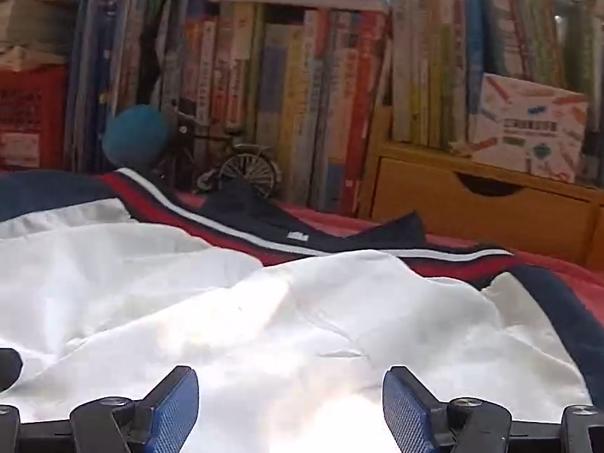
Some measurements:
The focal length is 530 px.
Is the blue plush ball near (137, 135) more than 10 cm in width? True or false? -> false
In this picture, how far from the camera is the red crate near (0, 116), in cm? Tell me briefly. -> Roughly 60.0 cm.
